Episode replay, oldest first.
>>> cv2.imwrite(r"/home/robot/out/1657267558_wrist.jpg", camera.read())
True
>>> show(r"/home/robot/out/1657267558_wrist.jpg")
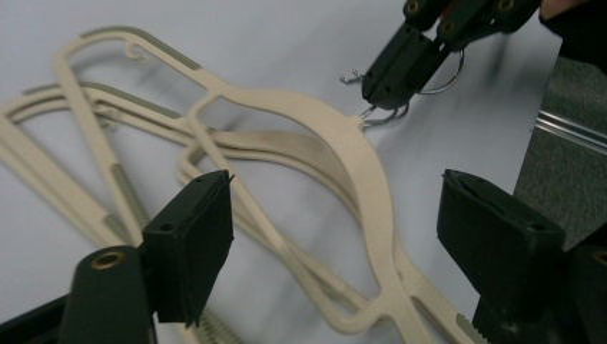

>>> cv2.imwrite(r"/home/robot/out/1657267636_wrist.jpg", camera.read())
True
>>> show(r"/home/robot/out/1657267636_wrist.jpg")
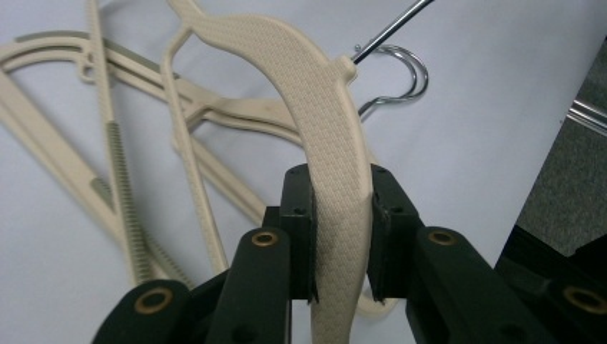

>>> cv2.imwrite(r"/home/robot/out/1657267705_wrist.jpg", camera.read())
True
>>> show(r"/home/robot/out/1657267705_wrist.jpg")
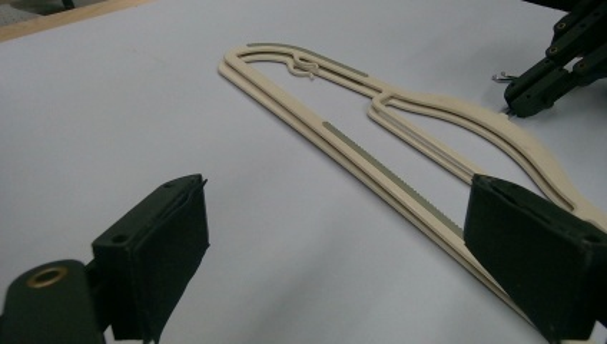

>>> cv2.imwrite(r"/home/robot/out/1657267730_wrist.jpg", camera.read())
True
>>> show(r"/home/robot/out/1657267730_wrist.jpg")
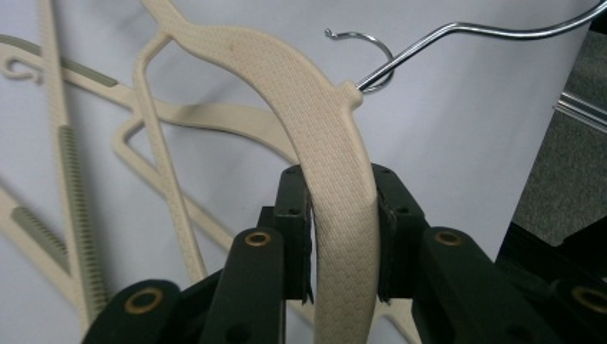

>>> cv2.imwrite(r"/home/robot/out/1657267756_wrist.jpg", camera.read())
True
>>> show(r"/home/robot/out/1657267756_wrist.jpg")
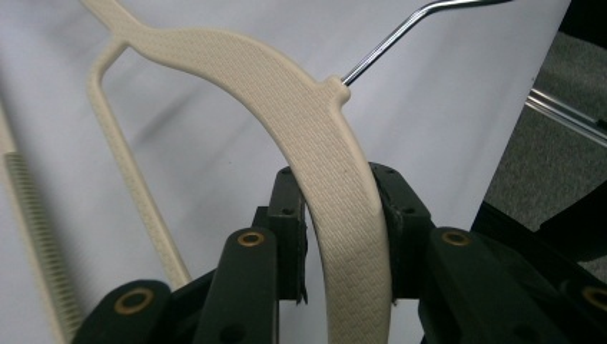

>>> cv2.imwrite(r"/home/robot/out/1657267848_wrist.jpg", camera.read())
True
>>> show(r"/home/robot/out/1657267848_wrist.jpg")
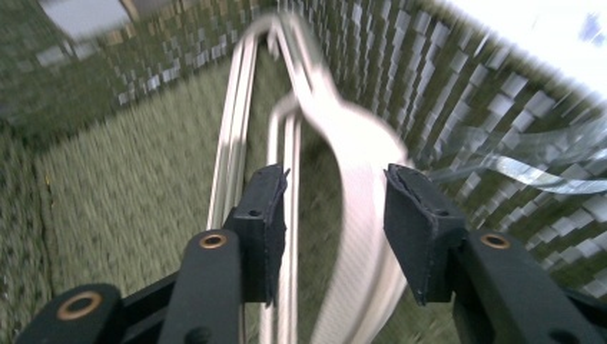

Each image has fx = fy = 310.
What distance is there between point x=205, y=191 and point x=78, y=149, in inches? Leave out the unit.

5.0

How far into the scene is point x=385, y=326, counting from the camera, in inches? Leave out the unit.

6.9

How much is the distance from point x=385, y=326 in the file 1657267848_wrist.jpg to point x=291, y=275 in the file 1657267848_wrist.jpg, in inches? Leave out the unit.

2.4

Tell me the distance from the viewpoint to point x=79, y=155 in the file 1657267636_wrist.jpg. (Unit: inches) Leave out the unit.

7.1

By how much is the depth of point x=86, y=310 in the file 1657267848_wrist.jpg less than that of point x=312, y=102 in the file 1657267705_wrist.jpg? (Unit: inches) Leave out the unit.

8.0

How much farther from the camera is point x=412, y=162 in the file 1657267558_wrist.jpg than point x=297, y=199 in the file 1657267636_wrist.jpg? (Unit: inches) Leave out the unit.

4.7

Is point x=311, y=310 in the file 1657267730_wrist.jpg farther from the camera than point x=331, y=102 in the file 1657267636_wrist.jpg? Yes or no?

yes

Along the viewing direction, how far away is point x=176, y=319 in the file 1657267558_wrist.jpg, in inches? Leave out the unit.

2.7

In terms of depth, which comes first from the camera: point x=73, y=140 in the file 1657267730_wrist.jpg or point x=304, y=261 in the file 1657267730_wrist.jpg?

point x=304, y=261 in the file 1657267730_wrist.jpg

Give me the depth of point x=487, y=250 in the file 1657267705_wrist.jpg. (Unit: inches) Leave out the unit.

3.3

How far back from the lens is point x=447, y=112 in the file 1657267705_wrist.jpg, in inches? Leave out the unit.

9.8

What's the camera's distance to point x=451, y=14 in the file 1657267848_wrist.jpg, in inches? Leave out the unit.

5.1

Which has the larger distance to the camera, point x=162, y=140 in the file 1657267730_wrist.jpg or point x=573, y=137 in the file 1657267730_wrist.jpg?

point x=573, y=137 in the file 1657267730_wrist.jpg

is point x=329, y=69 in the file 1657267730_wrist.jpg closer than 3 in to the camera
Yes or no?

no

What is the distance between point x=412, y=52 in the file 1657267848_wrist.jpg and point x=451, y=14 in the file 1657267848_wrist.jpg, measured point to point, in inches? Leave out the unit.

1.3

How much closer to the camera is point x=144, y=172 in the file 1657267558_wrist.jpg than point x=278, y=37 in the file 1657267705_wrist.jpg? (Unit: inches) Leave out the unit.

5.1

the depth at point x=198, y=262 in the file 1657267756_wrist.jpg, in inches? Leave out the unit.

4.7

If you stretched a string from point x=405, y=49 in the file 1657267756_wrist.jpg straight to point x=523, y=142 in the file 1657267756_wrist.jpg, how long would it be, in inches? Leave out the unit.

36.5

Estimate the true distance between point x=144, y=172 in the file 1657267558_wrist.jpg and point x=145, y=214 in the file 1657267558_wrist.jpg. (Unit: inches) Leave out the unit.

1.2

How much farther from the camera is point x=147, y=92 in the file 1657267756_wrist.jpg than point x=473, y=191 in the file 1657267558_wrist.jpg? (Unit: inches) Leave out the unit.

2.9

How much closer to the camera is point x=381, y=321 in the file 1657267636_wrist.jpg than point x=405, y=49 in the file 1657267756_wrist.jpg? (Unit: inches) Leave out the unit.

1.5

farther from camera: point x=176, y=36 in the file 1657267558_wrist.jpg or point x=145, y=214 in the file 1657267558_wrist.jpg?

point x=176, y=36 in the file 1657267558_wrist.jpg

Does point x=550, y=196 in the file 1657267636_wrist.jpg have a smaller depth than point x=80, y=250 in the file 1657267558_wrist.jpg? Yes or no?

no

